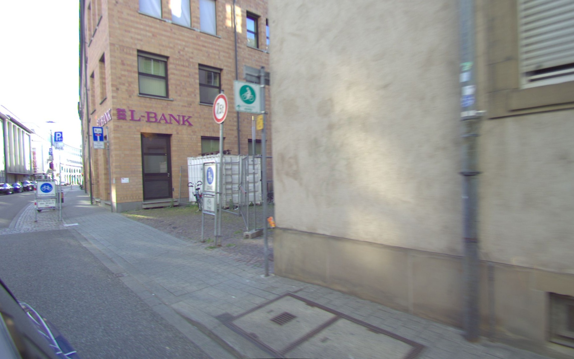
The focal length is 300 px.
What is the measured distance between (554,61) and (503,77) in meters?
0.36

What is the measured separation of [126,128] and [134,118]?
0.58 m

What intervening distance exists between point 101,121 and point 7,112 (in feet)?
175

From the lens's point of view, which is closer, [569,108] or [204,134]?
[569,108]

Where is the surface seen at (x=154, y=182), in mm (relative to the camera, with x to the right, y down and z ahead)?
(-6270, 179, 14593)

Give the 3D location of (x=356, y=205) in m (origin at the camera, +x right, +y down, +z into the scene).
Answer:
(0.83, 0.30, 3.37)

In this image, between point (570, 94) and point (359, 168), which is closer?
point (570, 94)

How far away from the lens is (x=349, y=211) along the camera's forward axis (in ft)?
11.4

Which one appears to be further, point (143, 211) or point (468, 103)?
point (143, 211)

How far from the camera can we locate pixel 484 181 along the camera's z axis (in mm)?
2379

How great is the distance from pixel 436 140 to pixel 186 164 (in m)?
14.0

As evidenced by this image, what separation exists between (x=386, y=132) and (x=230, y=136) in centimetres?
1456

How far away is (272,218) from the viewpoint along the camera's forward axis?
33.6ft

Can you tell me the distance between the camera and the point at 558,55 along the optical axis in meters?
2.25

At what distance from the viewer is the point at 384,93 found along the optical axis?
121 inches

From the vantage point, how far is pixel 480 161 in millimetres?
2388

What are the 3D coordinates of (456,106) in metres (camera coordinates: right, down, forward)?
(1.52, -0.61, 2.61)

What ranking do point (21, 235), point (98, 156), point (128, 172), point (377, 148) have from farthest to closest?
point (98, 156), point (128, 172), point (21, 235), point (377, 148)

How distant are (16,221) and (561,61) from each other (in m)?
17.4

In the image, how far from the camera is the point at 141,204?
13.8m

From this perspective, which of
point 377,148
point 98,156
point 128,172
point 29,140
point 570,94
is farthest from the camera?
point 29,140

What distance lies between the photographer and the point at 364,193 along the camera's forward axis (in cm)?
329

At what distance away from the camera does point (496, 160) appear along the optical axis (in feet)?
7.88
